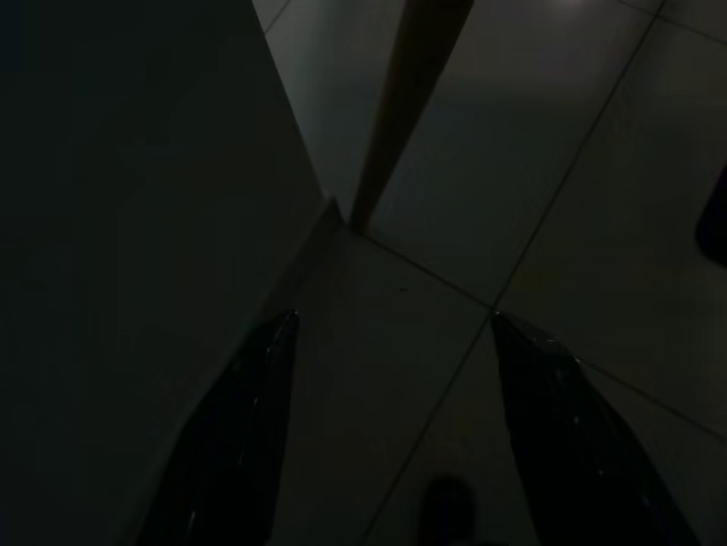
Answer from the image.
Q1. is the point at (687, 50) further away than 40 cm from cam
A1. Yes

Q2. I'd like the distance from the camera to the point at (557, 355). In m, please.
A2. Approximately 0.08 m

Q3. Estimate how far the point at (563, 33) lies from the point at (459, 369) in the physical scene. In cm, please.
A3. Approximately 64 cm

